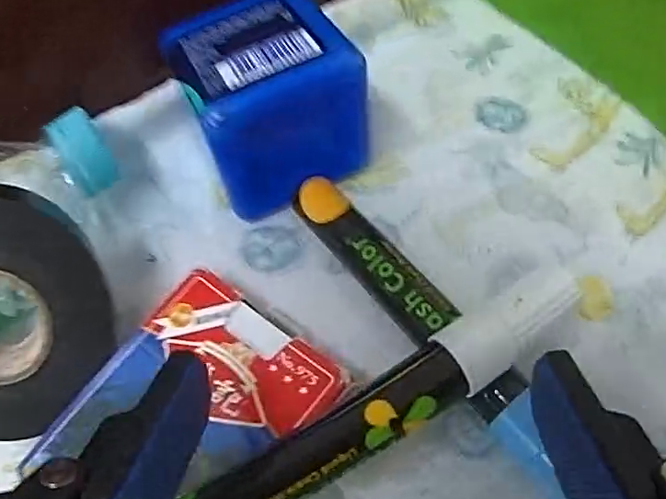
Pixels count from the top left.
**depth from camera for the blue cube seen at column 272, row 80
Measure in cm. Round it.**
16 centimeters

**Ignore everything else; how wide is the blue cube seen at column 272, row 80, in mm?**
52 millimeters

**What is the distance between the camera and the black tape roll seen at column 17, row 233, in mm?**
126 millimeters

